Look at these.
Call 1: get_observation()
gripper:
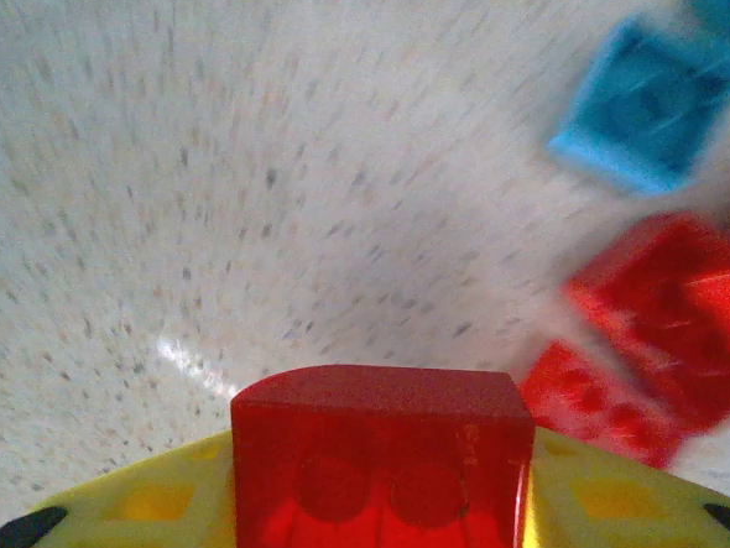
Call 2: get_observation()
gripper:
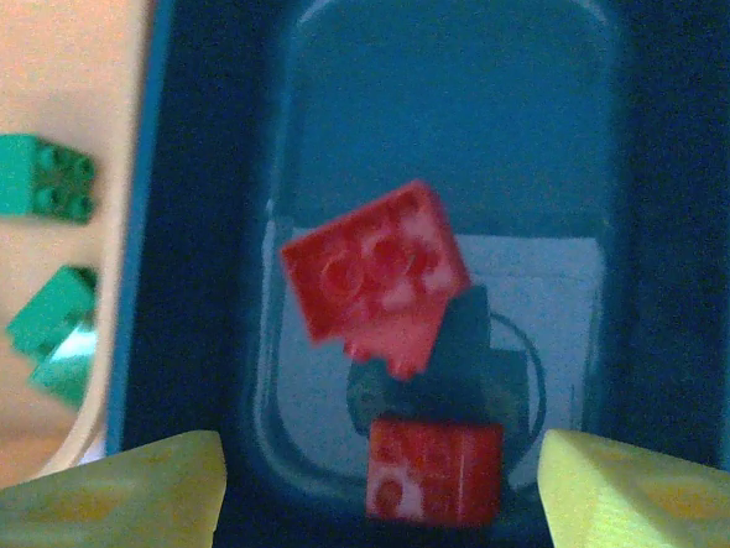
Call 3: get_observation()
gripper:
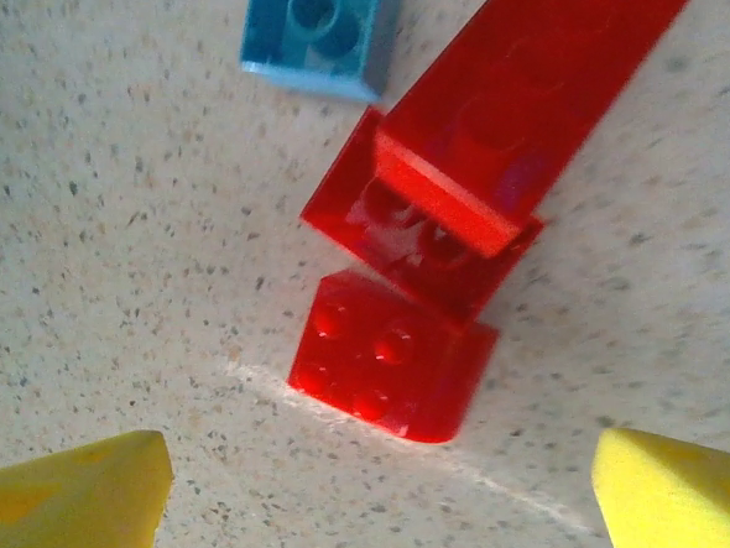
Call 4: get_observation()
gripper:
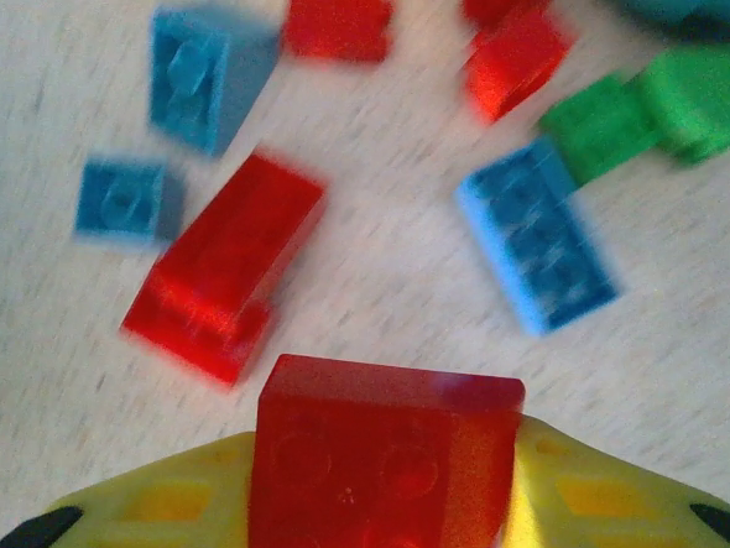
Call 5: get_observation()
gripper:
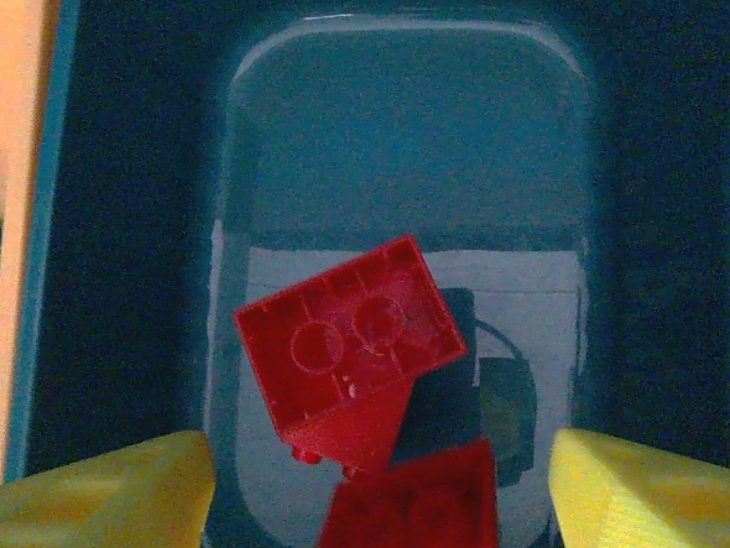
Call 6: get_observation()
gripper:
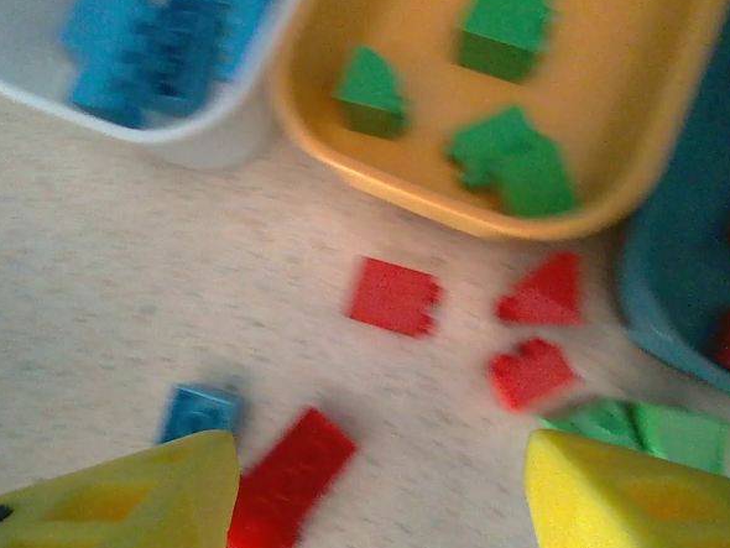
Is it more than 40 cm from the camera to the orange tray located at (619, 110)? no
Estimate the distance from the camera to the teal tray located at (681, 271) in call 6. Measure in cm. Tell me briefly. Around 23 cm.
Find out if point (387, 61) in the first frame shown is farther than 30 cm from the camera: no
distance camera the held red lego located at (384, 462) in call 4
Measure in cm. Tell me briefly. Estimated at 7 cm.
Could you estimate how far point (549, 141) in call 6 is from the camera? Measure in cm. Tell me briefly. About 23 cm from the camera.
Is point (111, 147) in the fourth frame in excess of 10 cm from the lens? yes
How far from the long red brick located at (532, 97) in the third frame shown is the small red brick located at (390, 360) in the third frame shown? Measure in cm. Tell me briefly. Straight line: 7 cm.
